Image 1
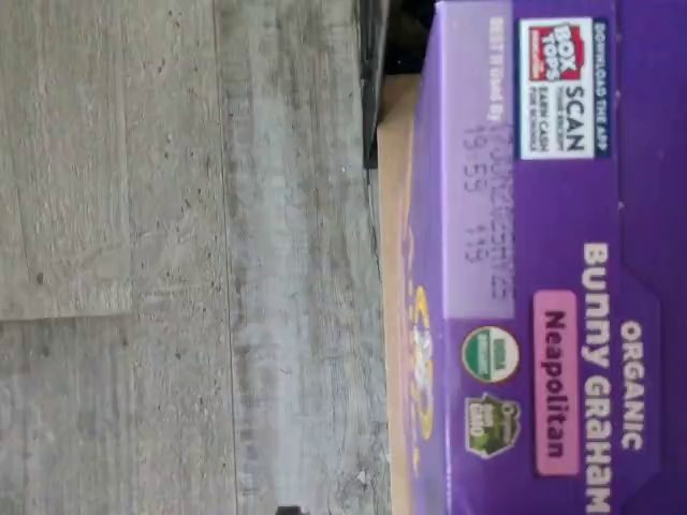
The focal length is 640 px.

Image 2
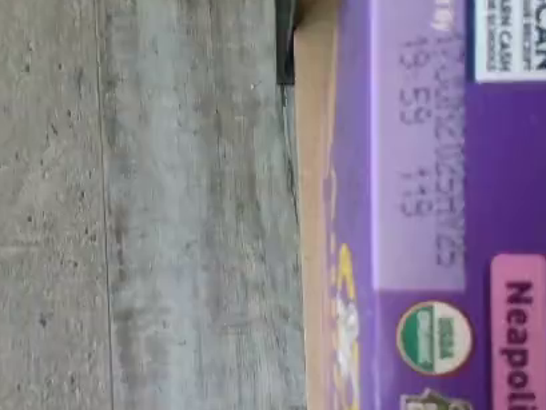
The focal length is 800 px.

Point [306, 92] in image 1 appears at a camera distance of 39.3cm.
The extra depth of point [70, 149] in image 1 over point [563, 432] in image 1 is 27.6cm.
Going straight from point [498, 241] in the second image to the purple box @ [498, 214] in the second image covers 0.4cm.
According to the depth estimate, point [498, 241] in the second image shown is 10.7cm from the camera.
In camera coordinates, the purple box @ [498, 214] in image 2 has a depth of 10.7cm.
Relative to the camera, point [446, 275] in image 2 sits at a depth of 10.8cm.
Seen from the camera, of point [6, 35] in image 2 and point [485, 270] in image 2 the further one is point [6, 35] in image 2.
